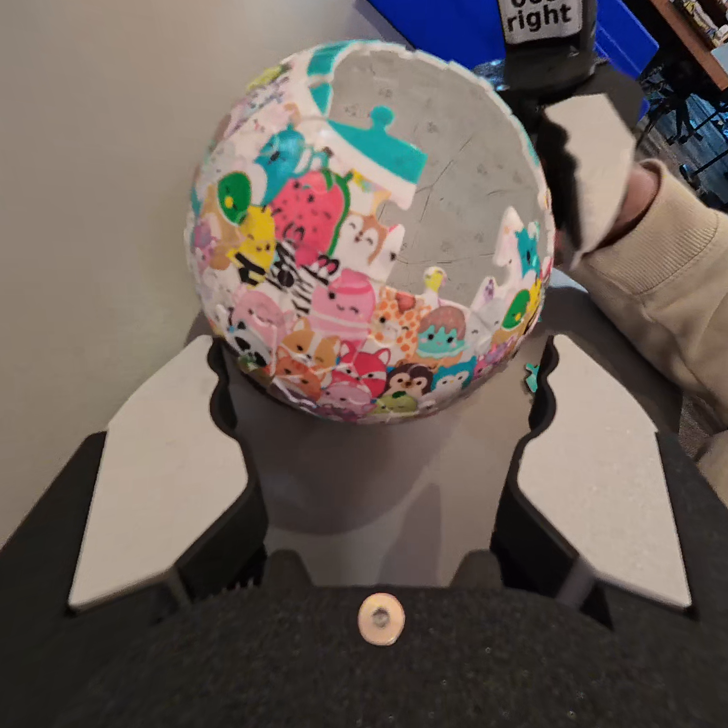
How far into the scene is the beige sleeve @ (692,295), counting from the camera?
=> Its depth is about 27.7cm.
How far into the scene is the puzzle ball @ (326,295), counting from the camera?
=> Its depth is about 8.9cm.
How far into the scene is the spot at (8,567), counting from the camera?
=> Its depth is about 6.3cm.
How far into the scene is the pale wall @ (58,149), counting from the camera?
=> Its depth is about 18.1cm.
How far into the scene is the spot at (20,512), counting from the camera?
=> Its depth is about 13.5cm.
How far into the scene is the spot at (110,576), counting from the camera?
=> Its depth is about 6.1cm.
